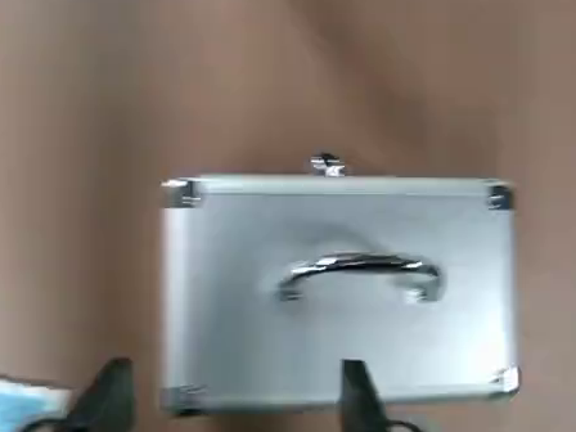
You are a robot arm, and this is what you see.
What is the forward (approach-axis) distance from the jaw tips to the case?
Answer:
about 16.6 cm
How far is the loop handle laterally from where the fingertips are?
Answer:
6.8 cm right
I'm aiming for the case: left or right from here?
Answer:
left
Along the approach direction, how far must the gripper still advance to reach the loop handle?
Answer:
about 17.4 cm
